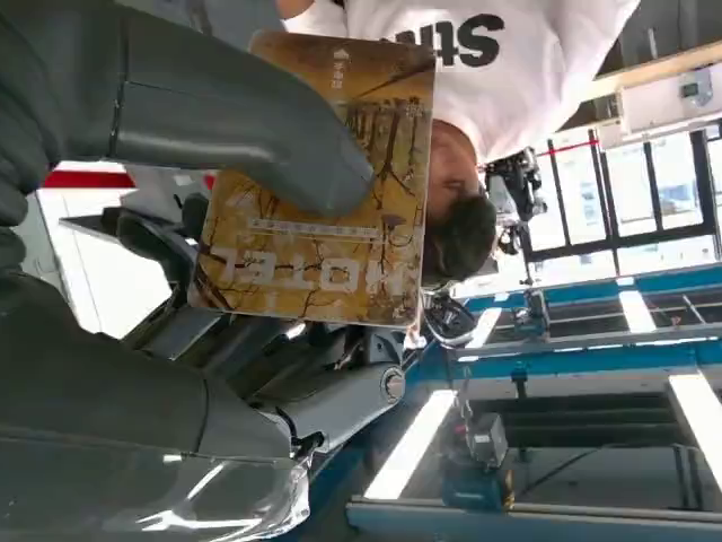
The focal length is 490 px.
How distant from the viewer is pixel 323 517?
287.6cm

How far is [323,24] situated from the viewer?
2.653 ft

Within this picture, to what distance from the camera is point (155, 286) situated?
354.8cm

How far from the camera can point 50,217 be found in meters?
2.94

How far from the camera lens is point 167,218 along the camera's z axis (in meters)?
1.35
